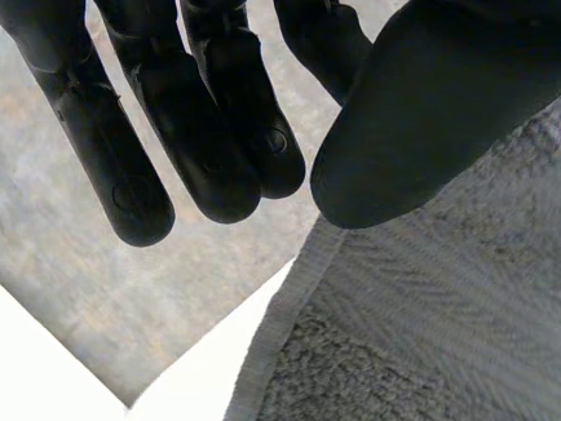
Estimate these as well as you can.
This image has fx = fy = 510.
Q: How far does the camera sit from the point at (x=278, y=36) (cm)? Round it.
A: Depth: 72 cm.
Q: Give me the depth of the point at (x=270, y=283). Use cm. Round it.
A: The point at (x=270, y=283) sits about 73 cm away.
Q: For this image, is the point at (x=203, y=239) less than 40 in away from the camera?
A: Yes
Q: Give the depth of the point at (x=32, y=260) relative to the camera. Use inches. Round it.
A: It's about 27 in away.
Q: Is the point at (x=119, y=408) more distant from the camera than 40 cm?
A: Yes
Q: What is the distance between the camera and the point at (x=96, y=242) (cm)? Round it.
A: Approximately 71 cm.
